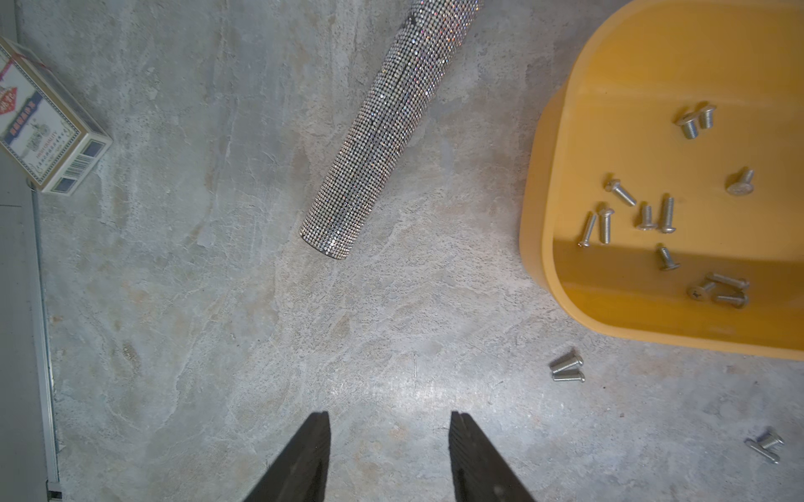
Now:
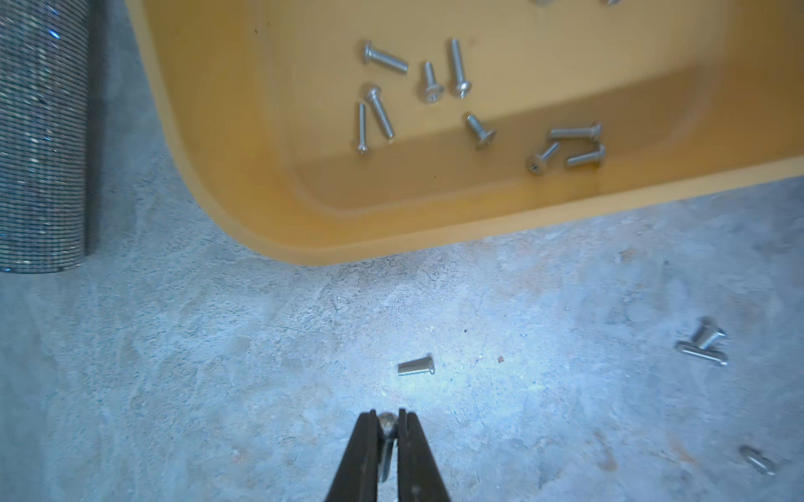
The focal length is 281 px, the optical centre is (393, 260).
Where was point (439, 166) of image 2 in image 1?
[629, 271]
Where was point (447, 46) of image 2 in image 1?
[663, 198]
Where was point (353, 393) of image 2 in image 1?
[505, 408]
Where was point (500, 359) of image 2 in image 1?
[622, 415]
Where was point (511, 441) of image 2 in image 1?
[609, 476]
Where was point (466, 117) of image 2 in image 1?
[660, 247]
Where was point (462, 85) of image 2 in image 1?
[668, 229]
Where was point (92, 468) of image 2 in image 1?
[270, 408]
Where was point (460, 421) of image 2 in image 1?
[577, 451]
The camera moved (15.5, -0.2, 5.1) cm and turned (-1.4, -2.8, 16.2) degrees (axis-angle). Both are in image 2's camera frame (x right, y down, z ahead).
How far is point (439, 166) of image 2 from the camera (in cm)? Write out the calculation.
Match in image 1: (629, 271)
Lens distortion: small
With the camera's turn undone = (629, 271) rotated by (1.4, 2.8, -16.2) degrees = (646, 193)
Disparity in x = 646 - 439 = 207 px
Pixels from centre = 646 - 393 = 253 px
Depth = (focal length · move right - pixels from centre · move ahead) / disparity = (281 · 15.5 - 253 · 5.1) / 207 = (4355.5 - 1290.3) / 207 = 3065.2 / 207 = 14.8 cm
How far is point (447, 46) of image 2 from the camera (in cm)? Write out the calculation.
Match in image 1: (663, 198)
Lens distortion: small, but non-square pixels can throw off triangulation
Estimated depth ≈ 13.8 cm
